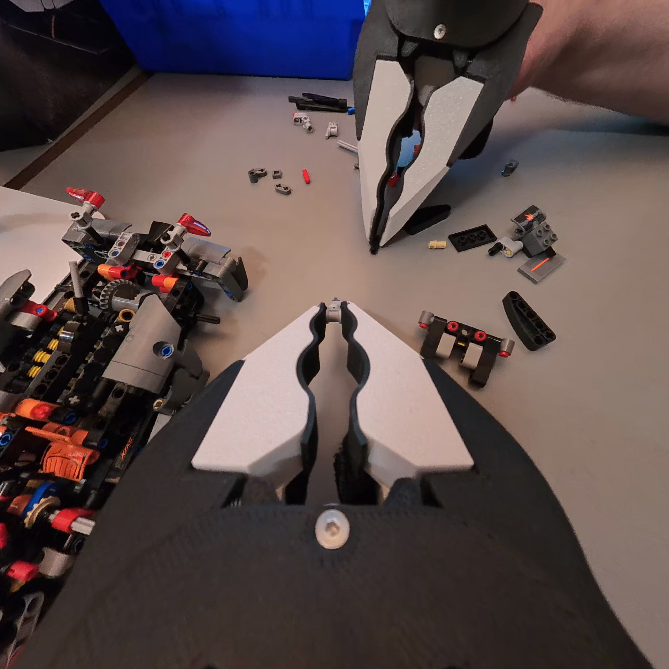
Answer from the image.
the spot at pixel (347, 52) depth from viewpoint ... 11.9 in
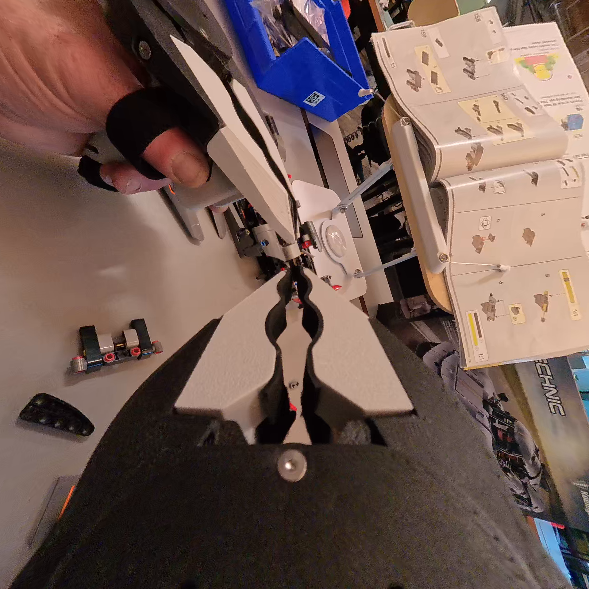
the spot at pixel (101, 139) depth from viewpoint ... 6.1 in
